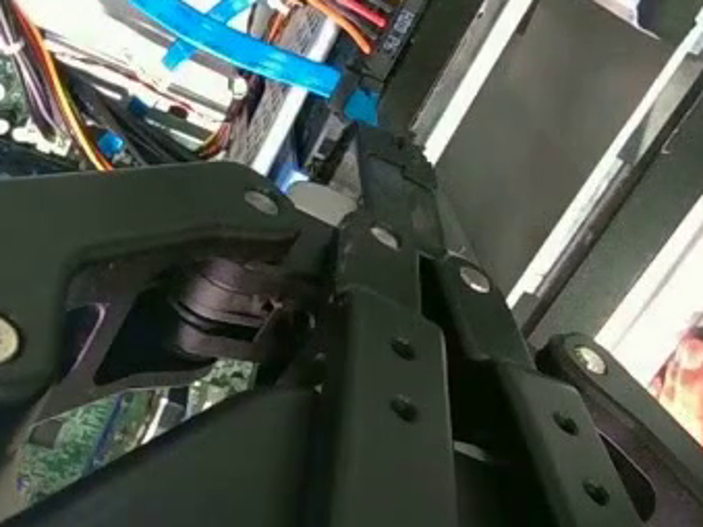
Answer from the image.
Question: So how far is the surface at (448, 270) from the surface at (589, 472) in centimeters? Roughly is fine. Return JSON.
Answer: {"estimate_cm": 5}

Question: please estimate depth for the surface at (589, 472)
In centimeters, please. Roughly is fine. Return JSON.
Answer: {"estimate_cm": 9}

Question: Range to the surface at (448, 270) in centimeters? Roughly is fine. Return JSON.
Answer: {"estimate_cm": 13}

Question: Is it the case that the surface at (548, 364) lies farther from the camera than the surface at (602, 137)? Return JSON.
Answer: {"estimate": false}

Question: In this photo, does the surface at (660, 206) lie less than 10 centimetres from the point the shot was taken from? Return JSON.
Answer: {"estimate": false}

